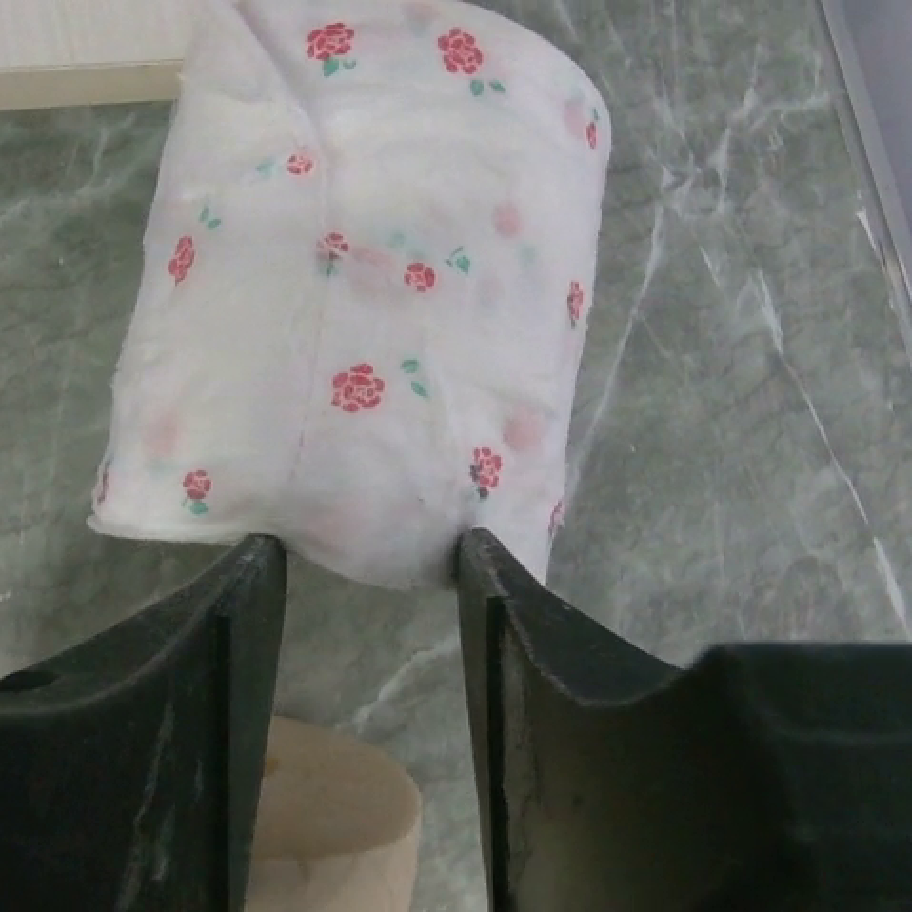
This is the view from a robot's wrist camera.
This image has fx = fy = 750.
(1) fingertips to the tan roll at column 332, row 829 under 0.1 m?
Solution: yes
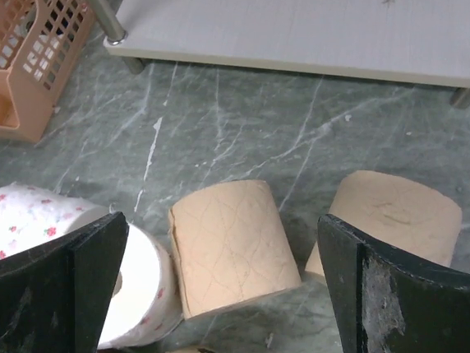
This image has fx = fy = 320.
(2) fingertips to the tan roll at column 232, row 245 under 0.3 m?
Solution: yes
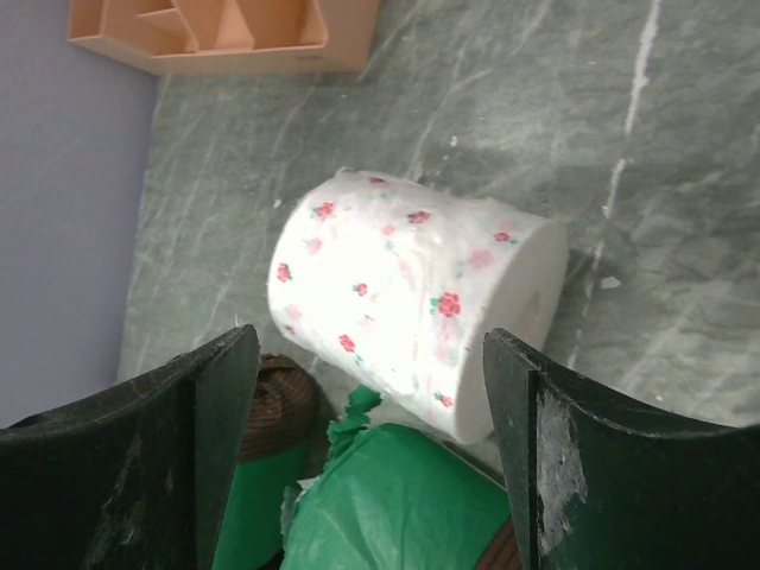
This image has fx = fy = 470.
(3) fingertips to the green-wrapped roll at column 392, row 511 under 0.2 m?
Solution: yes
